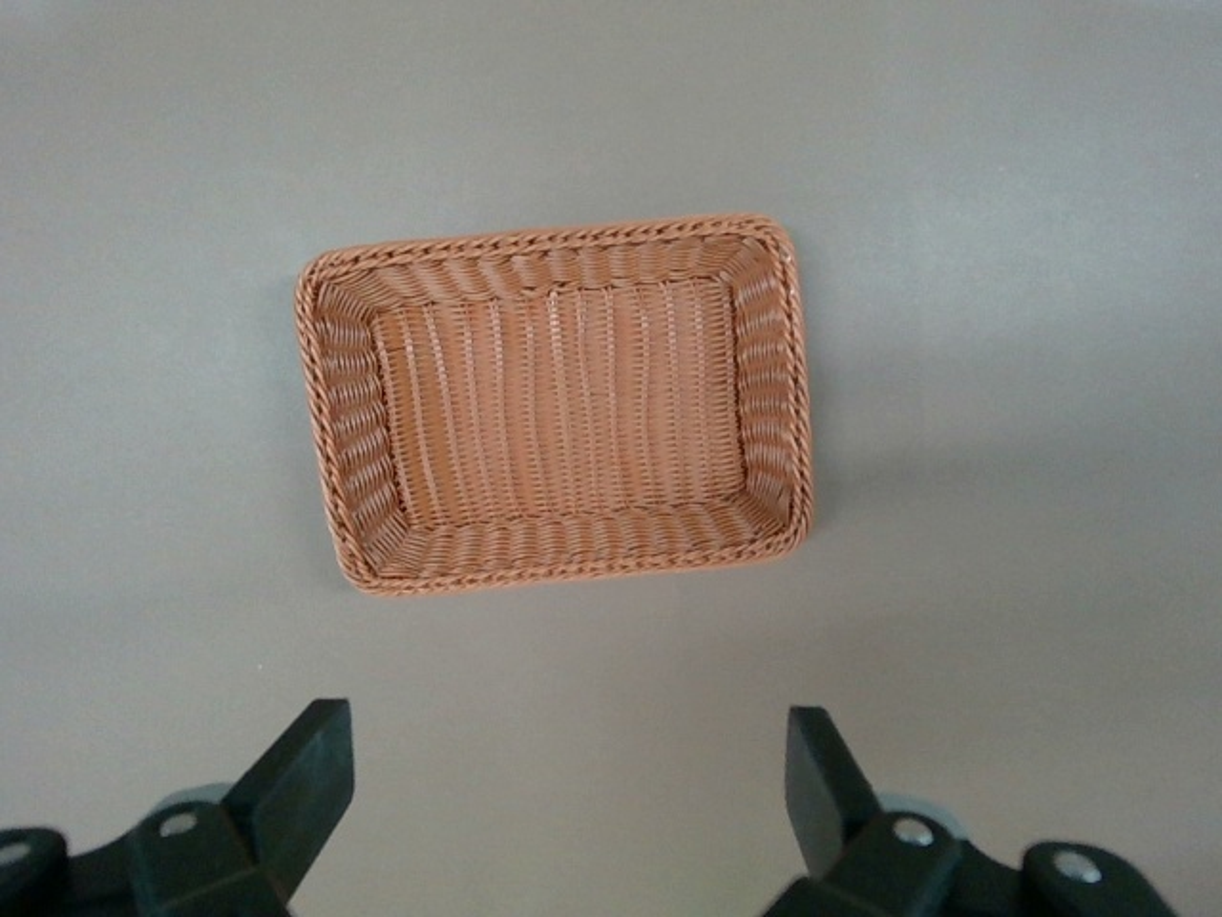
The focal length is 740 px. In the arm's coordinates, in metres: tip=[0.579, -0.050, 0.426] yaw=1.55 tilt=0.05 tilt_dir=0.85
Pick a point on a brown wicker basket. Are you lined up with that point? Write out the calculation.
Brown wicker basket: pixel (799, 411)
Where the gripper would land: (585, 482)
Gap right in the picture ≈ 0.154 m
Gap up in the picture ≈ 0.056 m
Picture right, in the arm's axes = (cos(yaw), sin(yaw)) = (cos(1.55), sin(1.55)) = (0.021, 1.000)
Picture up, in the arm's axes = (-sin(yaw), cos(yaw)) = (-1.000, 0.021)
Move = gap right × picture right + gap up × picture up = 0.154 × (0.021, 1.000) + 0.056 × (-1.000, 0.021) = (-0.053, 0.155) m
Target = tip + move = (0.579, -0.050) + (-0.053, 0.155) = (0.526, 0.105) m
Length of the move = √((-0.053)² + 0.155²) = 0.164 m
Lined up (within 0.02 m)? 0.164 ≥ 0.02, so no
